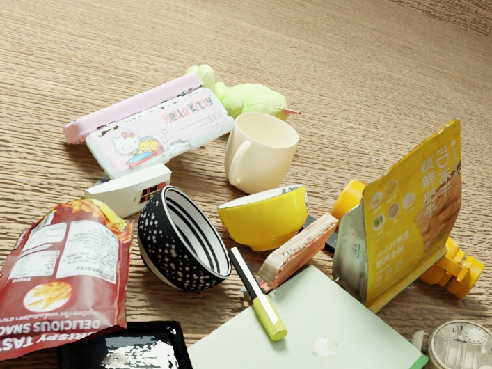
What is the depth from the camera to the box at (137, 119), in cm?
85.9
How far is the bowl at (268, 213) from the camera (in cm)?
82.2
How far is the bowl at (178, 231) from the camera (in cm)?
70.4
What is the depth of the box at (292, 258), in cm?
79.5
